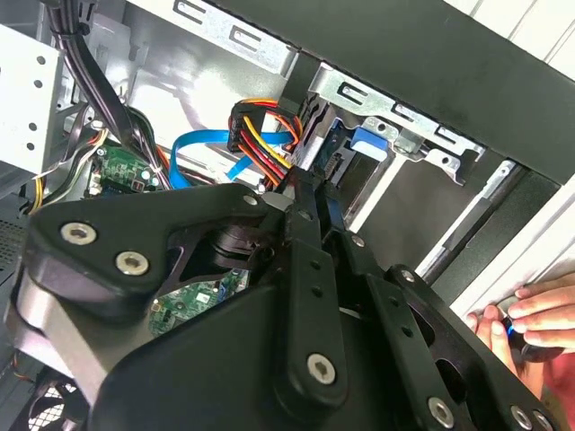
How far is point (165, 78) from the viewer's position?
0.30 meters

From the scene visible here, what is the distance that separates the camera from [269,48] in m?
0.14

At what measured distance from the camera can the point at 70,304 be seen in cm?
6.8

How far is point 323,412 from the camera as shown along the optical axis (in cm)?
6.1

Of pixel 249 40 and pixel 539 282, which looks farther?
pixel 539 282

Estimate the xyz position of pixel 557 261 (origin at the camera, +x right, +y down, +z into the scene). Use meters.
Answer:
(0.304, 0.055, 0.395)

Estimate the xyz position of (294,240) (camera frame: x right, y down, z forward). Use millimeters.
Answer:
(2, 8, 101)

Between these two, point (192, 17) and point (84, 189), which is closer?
point (192, 17)

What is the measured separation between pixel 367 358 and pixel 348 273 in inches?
1.39

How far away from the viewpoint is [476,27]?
0.13 m

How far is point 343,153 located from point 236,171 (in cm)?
11.5

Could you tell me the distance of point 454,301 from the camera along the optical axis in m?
0.19

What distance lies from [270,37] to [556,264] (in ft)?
1.40

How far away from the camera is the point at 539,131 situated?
0.15 m

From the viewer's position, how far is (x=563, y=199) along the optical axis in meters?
0.36

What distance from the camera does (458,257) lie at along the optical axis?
0.18 m

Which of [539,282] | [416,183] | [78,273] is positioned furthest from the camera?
[539,282]

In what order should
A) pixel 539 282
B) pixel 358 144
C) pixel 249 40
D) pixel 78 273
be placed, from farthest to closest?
pixel 539 282, pixel 358 144, pixel 249 40, pixel 78 273

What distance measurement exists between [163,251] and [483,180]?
14.6cm

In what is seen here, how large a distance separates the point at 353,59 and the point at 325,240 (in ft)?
0.23

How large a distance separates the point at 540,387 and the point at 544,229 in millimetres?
202

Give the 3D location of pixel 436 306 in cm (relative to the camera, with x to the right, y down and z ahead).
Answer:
(4.7, 2.9, 11.1)

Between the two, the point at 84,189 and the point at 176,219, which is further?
the point at 84,189
